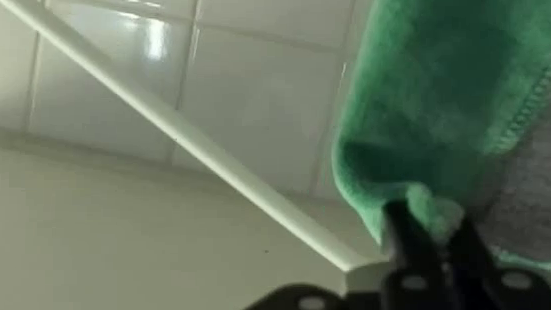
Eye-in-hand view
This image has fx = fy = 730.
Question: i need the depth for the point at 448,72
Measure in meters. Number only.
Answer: 0.155

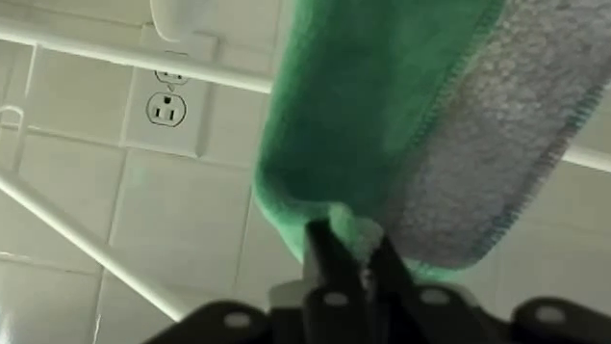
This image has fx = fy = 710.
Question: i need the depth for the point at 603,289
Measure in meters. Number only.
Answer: 0.641

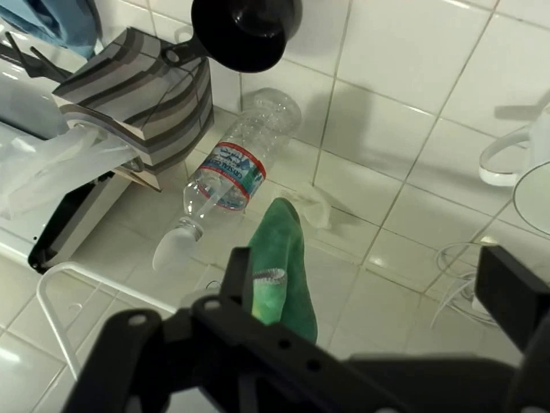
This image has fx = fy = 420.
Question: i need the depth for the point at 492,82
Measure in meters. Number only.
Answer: 0.368

